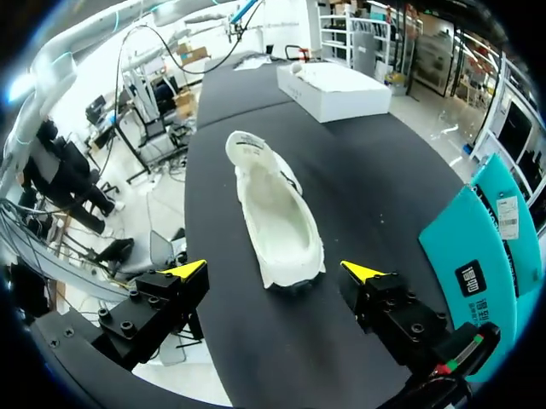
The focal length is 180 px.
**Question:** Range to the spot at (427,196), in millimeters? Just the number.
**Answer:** 297

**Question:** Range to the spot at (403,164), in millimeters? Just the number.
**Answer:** 357

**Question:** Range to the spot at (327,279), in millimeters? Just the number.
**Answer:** 245

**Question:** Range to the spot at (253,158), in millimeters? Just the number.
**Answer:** 213

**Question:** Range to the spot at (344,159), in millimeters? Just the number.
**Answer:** 381

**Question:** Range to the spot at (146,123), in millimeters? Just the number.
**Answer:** 1454

